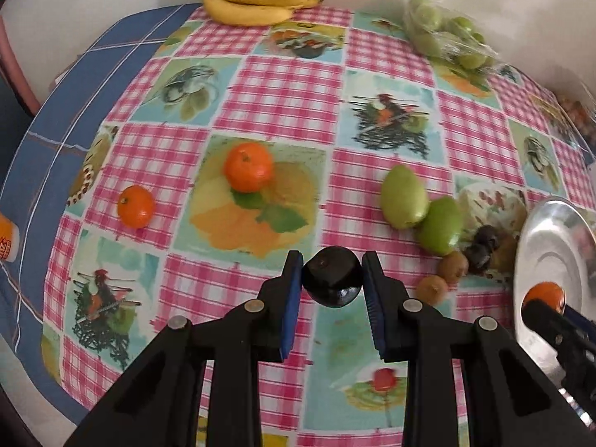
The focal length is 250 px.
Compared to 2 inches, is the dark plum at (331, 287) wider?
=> no
